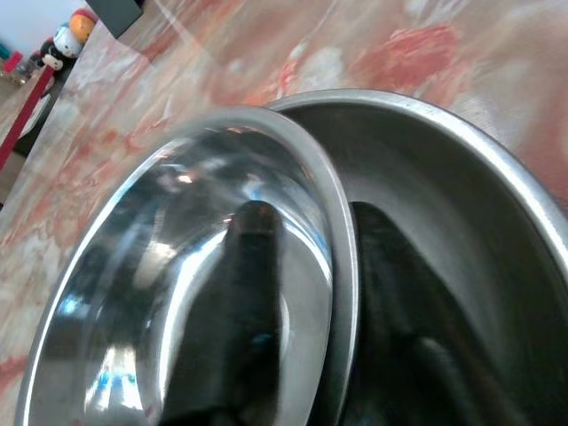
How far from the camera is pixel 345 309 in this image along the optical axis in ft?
0.212

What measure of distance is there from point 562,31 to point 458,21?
0.139 ft

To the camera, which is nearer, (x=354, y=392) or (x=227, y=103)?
(x=354, y=392)

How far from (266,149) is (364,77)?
9.2cm

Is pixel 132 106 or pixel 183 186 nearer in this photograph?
pixel 183 186

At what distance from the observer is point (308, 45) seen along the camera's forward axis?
0.219 metres

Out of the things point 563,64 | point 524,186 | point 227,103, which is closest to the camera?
point 524,186

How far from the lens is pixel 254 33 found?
277 mm

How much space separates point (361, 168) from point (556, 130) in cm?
6.2

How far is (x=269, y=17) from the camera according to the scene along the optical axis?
0.273 m

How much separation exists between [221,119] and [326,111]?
4.4 cm

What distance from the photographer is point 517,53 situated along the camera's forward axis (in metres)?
0.131

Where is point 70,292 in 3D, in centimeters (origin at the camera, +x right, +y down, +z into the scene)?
(-8.7, 3.5, 14.6)

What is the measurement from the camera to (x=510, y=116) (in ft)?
0.391

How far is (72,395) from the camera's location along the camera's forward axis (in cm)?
13.7

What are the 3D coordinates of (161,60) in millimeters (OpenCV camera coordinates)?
(-134, -164, 395)

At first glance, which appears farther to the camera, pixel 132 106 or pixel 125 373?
pixel 132 106

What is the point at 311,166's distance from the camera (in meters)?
0.086

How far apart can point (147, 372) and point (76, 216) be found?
9.57 inches

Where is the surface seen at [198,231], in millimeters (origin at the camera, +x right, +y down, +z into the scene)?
(-36, 10, 153)

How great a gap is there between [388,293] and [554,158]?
77mm

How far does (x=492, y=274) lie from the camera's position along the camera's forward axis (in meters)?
0.095

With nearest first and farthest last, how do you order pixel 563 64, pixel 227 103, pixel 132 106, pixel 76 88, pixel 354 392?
pixel 354 392 → pixel 563 64 → pixel 227 103 → pixel 132 106 → pixel 76 88
